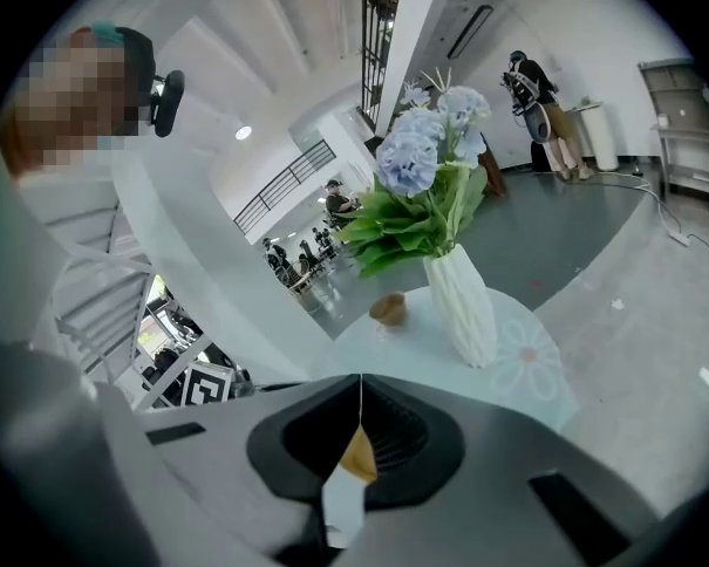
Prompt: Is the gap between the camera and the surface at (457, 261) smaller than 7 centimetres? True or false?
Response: false

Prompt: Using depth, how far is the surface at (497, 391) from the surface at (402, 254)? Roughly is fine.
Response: 0.26 metres

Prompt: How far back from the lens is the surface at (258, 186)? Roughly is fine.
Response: 4.97 metres

